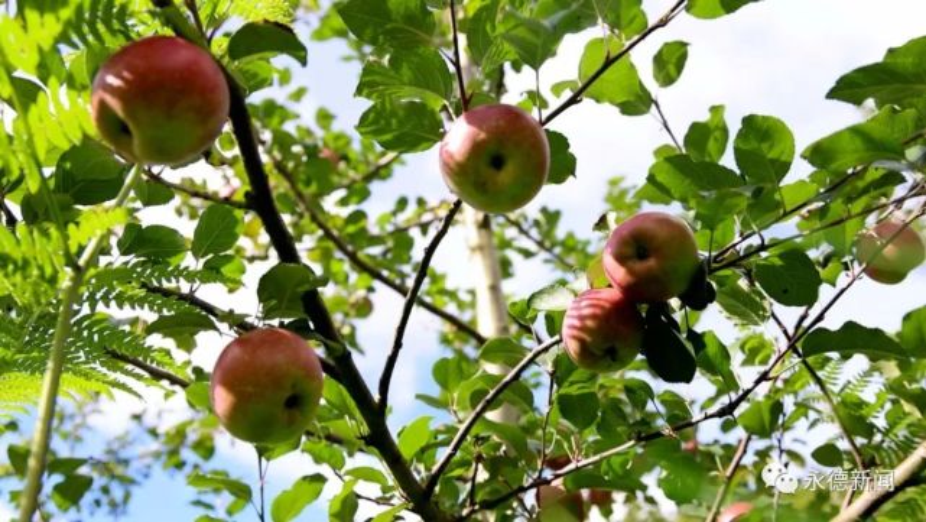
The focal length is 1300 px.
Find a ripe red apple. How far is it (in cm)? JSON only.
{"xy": [159, 100], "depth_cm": 65.7}
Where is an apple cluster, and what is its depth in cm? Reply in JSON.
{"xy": [634, 282], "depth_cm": 77.6}
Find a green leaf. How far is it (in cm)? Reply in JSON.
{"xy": [864, 142], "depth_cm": 76.3}
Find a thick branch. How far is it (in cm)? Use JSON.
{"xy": [410, 304], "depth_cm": 83.3}
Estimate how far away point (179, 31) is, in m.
0.685
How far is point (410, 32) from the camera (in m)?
0.781
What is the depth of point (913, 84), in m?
0.775
